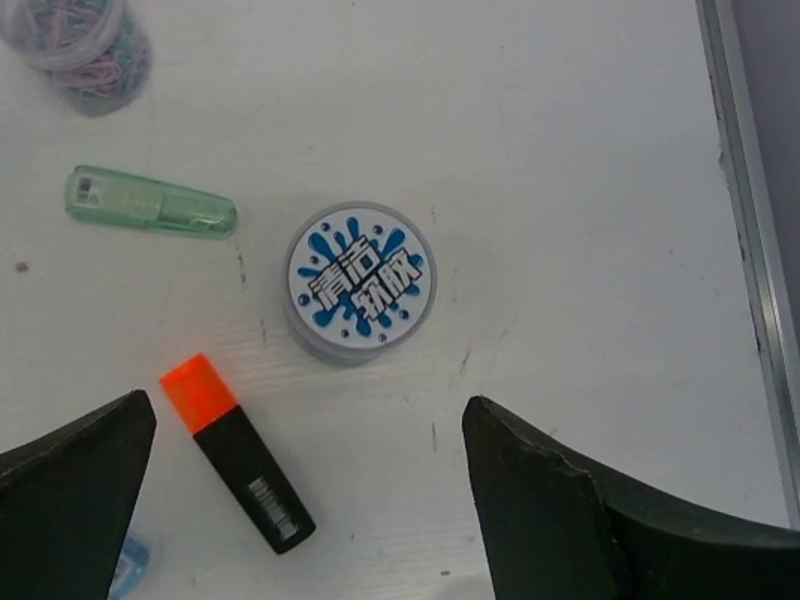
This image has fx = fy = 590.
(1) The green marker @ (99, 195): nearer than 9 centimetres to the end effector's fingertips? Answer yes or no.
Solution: no
